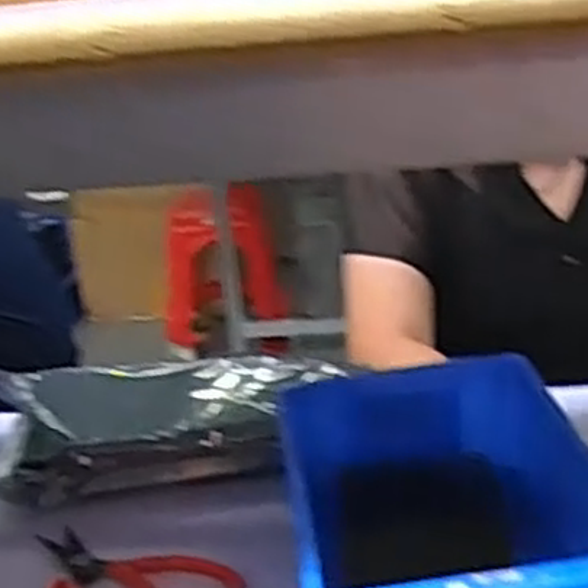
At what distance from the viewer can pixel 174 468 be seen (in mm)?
584

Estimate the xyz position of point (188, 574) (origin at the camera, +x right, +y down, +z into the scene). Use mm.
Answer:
(-49, 130, 491)

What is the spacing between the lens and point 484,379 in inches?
21.27

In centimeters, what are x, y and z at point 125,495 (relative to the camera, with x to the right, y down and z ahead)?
(-9.2, 11.1, 58.5)

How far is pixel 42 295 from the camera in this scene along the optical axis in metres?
1.43

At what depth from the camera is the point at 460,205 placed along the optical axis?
40.15 inches

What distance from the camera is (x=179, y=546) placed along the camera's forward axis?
0.57 metres

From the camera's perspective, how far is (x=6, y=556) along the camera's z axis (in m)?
0.58

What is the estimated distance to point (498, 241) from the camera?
103.6 cm

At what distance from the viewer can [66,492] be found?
22.73 inches

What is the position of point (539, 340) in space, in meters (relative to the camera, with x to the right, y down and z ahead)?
(0.245, 0.047, 1.062)

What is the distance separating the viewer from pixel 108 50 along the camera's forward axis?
27.1 centimetres
